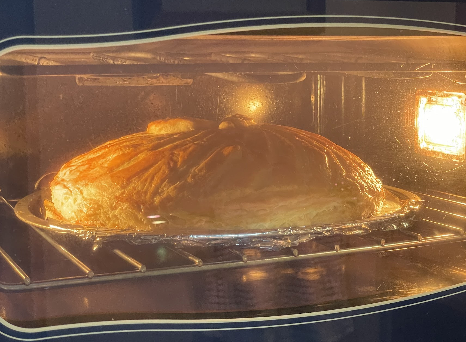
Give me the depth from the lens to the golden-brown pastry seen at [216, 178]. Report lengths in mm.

The golden-brown pastry seen at [216, 178] sits about 658 millimetres away.

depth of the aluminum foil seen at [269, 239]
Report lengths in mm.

That's 649 millimetres.

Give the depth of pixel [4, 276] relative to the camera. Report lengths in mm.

It's roughly 609 millimetres from the lens.

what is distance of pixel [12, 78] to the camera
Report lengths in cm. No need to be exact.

About 60 centimetres from the camera.

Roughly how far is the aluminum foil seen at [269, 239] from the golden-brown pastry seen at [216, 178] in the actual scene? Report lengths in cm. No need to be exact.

Around 7 centimetres, point to point.

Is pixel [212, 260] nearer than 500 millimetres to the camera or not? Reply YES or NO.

NO.

